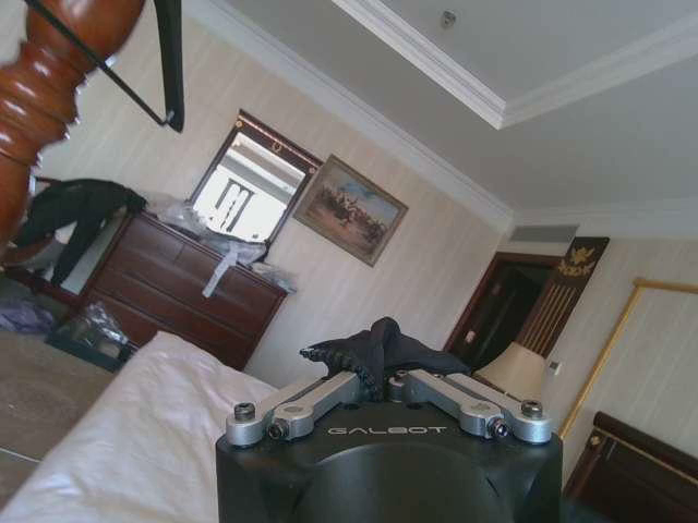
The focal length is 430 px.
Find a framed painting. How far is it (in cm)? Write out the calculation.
Position in the image: (345, 207)
Edges: (311, 185), (390, 235)
Span in pixels = √((390 − 311)² + (235 − 185)²) = 93 px
Actual span ≈ 80.3 cm
Distance = focal length × actual span / span in pixels = 430 × 80.3 / 93 = 371.3 cm
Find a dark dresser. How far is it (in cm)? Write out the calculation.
Position in the image: (154, 271)
Edges: (102, 258), (256, 343)
Span in pixels = √((256 − 102)² + (343 − 258)²) = 176 px
Actual span ≈ 113.2 cm
Distance = focal length × actual span / span in pixels = 430 × 113.2 / 176 = 276.6 cm
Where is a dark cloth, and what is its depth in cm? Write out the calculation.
Position in the image: (88, 202)
Edges: (49, 187), (95, 238)
Span in pixels = √((95 − 49)² + (238 − 187)²) = 69 px
Actual span ≈ 39.4 cm
Distance = focal length × actual span / span in pixels = 430 × 39.4 / 69 = 245.5 cm
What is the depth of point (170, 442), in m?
0.878
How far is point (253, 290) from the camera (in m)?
2.990
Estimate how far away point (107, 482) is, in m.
0.667
